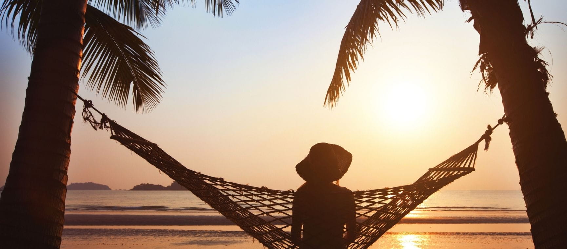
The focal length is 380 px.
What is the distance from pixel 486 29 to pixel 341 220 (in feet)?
4.26

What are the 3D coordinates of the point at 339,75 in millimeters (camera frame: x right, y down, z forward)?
(532, -470, 3572)

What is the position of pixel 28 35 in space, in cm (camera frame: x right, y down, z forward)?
(-225, -79, 332)

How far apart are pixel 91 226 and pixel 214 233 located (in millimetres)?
4049

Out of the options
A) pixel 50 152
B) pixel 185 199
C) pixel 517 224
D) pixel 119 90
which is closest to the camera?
pixel 50 152

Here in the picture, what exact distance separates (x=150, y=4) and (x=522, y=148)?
2.97 metres

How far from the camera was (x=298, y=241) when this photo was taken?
2.03 meters

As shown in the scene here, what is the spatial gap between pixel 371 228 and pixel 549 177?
3.15 feet

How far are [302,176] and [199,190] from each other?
25.6 inches

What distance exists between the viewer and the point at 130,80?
11.9ft

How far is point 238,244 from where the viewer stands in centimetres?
693

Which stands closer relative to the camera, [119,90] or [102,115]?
[102,115]

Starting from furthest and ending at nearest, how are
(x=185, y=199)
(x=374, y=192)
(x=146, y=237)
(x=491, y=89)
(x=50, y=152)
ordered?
1. (x=185, y=199)
2. (x=146, y=237)
3. (x=491, y=89)
4. (x=374, y=192)
5. (x=50, y=152)

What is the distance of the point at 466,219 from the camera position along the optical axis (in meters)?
13.5

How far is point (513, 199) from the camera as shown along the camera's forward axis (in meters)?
41.2

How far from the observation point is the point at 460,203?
2966 cm

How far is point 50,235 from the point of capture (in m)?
1.62

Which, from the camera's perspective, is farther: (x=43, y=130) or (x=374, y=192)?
(x=374, y=192)

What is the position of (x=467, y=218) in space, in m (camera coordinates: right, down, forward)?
(6.83, 3.48, 13.91)

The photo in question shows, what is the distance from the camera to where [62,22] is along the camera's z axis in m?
1.84

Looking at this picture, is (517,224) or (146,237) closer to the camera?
(146,237)

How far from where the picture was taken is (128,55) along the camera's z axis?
3.49 meters

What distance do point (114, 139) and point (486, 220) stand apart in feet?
45.7
